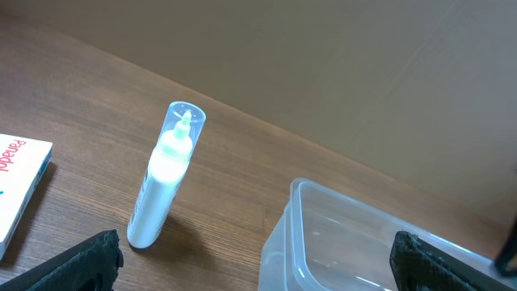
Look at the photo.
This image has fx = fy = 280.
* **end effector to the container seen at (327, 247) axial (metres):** 0.163
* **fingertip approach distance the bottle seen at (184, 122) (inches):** 5.3
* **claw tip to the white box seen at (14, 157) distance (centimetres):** 26.5
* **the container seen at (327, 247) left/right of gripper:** right
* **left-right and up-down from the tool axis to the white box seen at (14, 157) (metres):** left: 0.215 and down: 0.046
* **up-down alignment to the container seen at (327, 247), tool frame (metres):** down: 0.170
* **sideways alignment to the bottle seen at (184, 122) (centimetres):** left: 5.7
